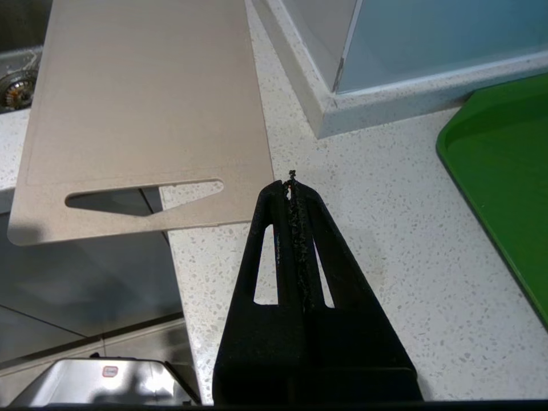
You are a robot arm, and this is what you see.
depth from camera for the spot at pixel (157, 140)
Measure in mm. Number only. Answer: 364
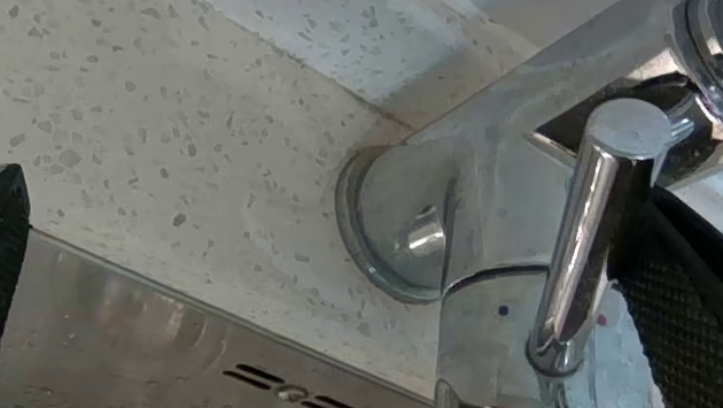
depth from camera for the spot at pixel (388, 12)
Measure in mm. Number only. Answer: 232
